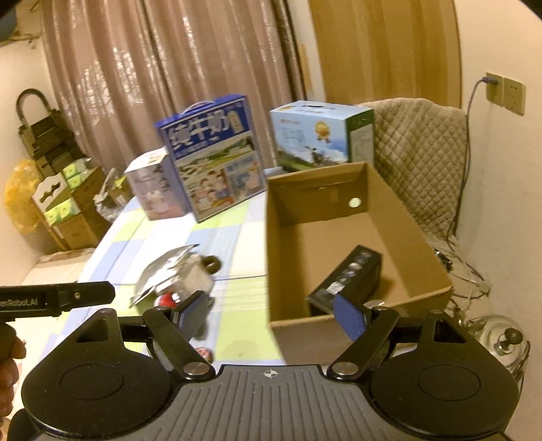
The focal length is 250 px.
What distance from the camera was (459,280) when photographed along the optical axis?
0.70 metres

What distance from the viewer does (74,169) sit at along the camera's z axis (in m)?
1.26

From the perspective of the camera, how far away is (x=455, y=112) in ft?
1.99

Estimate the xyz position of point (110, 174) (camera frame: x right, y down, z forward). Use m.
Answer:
(-0.938, -0.356, 1.250)

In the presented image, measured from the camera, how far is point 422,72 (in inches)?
22.74

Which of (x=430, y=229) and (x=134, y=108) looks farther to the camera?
(x=134, y=108)

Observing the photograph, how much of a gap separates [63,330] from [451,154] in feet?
4.19

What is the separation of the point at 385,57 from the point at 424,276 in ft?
2.19

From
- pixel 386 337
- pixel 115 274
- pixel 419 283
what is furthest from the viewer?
pixel 115 274

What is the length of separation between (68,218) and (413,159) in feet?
5.40

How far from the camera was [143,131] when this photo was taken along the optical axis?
1570 millimetres

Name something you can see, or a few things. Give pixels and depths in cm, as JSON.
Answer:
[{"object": "black carton", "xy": [346, 278], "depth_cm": 33.8}]

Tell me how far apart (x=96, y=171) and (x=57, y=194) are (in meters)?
0.34

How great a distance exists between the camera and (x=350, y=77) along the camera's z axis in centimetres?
63.0

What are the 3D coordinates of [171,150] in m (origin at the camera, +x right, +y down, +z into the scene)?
(-0.231, -0.200, 0.540)

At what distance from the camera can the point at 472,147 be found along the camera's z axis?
0.63 meters

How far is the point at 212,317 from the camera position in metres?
0.43

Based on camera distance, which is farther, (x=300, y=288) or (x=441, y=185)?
(x=441, y=185)
